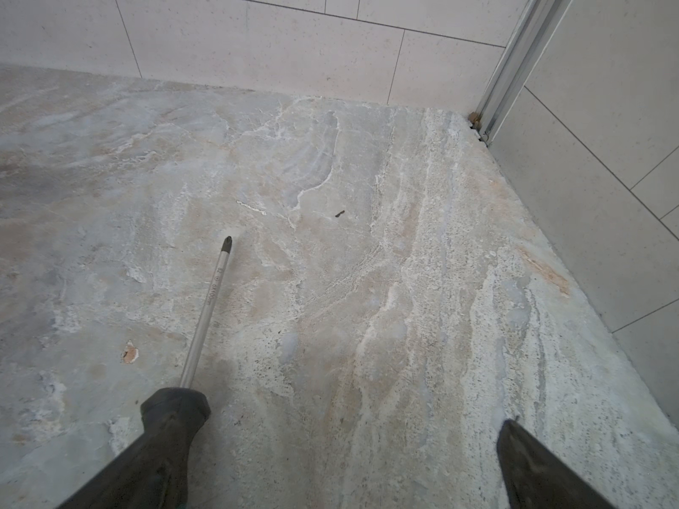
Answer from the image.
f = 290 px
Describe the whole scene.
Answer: A stone-look surface with grey, white and beige streaks fills most of the view, with a tool and dark gripper parts near the bottom. Pale tiled walls with thin dark joints rise at the back and on the right. A metal strip runs up the corner where the walls meet.
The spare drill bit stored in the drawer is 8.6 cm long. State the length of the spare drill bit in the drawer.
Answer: 8.6 cm
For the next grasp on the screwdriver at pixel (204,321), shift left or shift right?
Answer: Left.
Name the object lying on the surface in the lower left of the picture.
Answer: A screwdriver
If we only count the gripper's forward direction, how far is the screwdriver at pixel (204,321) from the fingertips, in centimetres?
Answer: 8.1 centimeters.
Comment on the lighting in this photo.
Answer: The lighting is soft and rather dim, with no harsh shadows.
